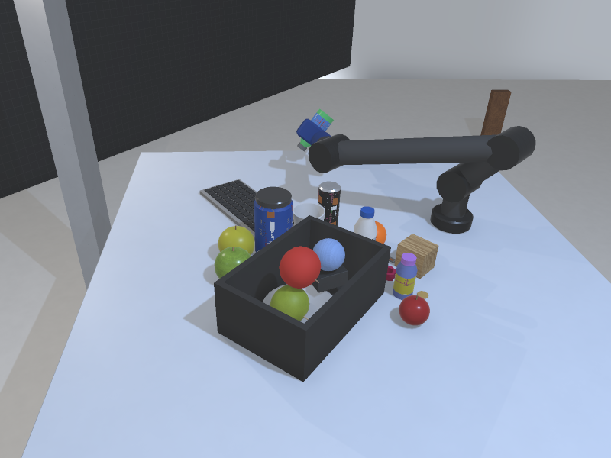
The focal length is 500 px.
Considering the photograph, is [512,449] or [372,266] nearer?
[512,449]

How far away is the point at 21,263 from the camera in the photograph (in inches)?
96.81

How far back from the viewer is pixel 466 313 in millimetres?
1024

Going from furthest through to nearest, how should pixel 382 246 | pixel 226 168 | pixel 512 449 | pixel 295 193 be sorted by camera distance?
pixel 226 168
pixel 295 193
pixel 382 246
pixel 512 449

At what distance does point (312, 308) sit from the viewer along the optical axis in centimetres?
101.0

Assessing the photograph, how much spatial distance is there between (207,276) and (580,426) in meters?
0.75

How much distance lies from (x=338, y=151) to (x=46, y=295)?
5.561 ft

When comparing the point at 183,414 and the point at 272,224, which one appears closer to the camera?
the point at 183,414

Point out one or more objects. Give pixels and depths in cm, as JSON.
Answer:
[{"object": "bottle", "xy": [405, 276], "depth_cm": 102.0}, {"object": "block", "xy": [421, 252], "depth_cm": 109.6}, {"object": "box", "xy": [331, 279], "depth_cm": 101.2}, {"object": "ball", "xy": [330, 253], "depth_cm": 98.2}]

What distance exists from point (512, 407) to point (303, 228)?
51.8 centimetres

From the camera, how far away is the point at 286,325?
81.8cm

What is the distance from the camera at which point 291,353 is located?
84.3cm

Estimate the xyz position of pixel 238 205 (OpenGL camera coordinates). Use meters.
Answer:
(-0.178, 0.062, -1.329)

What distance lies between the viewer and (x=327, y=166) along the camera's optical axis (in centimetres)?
125.1

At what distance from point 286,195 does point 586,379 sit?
674mm

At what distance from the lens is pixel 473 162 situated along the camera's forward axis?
45.75 inches

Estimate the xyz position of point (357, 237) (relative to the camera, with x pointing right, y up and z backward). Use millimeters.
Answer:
(108, -17, -1031)

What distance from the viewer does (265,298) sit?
99.9 centimetres
